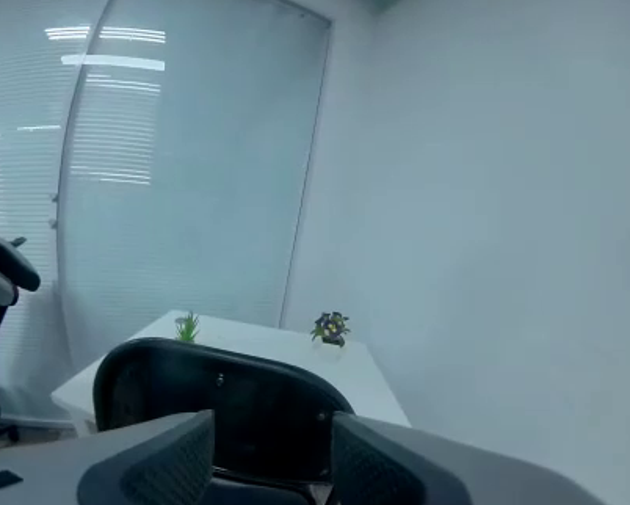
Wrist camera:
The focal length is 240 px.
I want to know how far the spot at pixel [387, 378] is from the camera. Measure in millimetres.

Looks like 956 millimetres.

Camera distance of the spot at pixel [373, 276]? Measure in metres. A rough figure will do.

1.14 metres or so.

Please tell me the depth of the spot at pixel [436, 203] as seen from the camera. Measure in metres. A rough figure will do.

Its depth is about 0.93 metres.

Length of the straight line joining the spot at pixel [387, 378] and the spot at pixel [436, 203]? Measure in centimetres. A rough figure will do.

Around 77 centimetres.

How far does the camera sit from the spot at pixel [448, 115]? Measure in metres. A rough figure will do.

Looks like 0.90 metres.

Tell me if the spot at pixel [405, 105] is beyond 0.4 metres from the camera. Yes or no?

Yes

